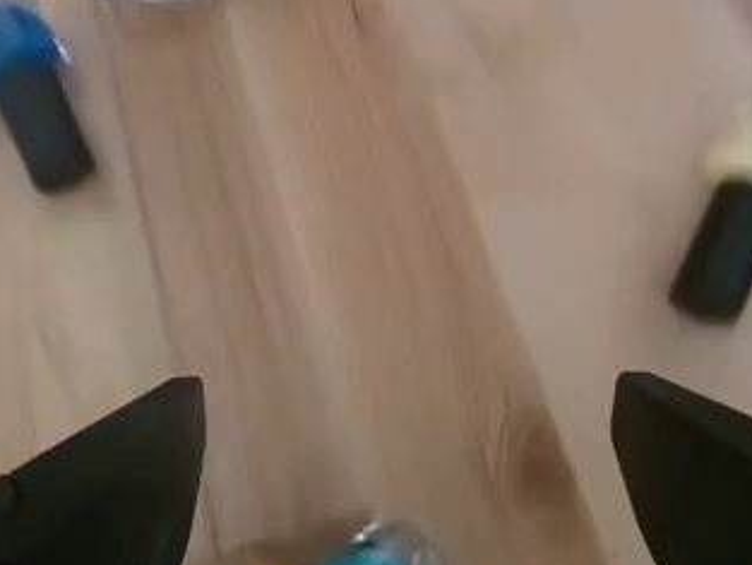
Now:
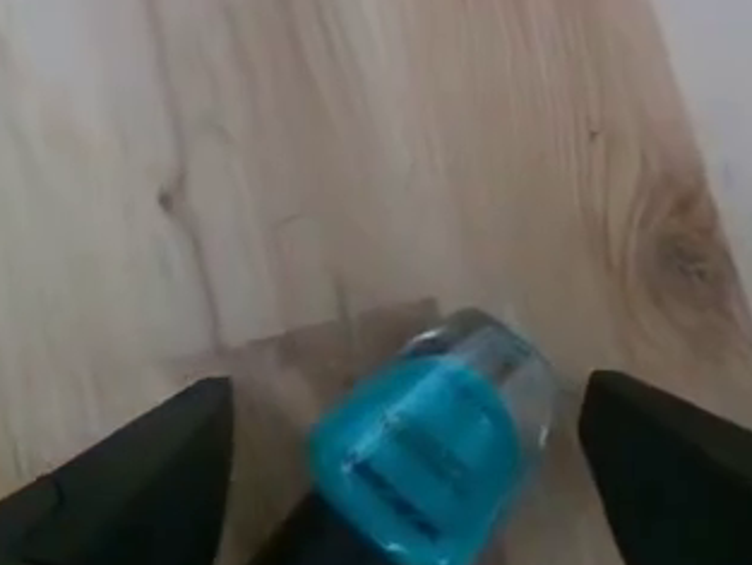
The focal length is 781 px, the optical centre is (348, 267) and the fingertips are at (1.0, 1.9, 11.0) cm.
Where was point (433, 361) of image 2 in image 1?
[366, 554]
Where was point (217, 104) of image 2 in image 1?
[213, 377]
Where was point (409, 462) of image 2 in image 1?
out of view
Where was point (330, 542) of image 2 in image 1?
out of view
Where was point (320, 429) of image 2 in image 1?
out of view
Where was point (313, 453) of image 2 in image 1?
out of view
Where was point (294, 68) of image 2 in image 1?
[265, 349]
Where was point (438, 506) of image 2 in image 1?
out of view
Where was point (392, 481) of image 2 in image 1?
out of view
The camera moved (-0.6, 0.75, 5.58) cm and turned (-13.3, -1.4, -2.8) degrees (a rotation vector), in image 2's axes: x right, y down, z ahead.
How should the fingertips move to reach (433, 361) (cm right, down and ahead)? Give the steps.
Match in image 1: (366, 554)
Lens distortion: small
With the camera's turn undone = (366, 554) rotated by (13.3, 1.4, 2.8) degrees = (375, 362)
Parallax in x = 375 - 433 = -58 px
Pixels from centre = 375 - 348 = 27 px
Depth = (focal length × move right - pixels from centre × move ahead) / parallax = (781 × (-0.6) - 27 × 5.58) / (-58) = (-468.6 - 150.66) / (-58) = -619.26 / (-58) = 10.7 cm
Right of the camera = (x - centre x) × depth / focal length = (433 - 348) × 10.7 / 781 = 1.2 cm
Down from the camera = (y - centre y) × depth / focal length = (361 - 267) × 10.7 / 781 = 1.3 cm
From the fingertips = (right, down, depth) - fingertips = (1.2, 1.3, 10.7) - (1.0, 1.9, 11.0) = (0.2, -0.6, -0.3) cm
Would the fingertips close on that exact spot? yes
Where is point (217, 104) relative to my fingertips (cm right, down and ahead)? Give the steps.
Match in image 1: (213, 377)
Lens distortion: small
With the camera's turn undone = (213, 377) rotated by (13.3, 1.4, 2.8) degrees = (232, 189)
Parallax in y = 189 - 104 = 85 px
Pixels from centre = 189 - 267 = -78 px
Depth = (focal length × move down - pixels from centre × move ahead) / parallax = (781 × 0.75 - (-78) × 5.58) / 85 = (585.75 - (-435.24)) / 85 = 1020.99 / 85 = 12.0 cm
Right of the camera = (x - centre x) × depth / focal length = (217 - 348) × 12.0 / 781 = -2.0 cm
Down from the camera = (y - centre y) × depth / focal length = (104 - 267) × 12.0 / 781 = -2.5 cm
From the fingertips = (right, down, depth) - fingertips = (-2.0, -2.5, 12.0) - (1.0, 1.9, 11.0) = (-3.0, -4.4, 1.0) cm
Would the fingertips close on that exact spot? no
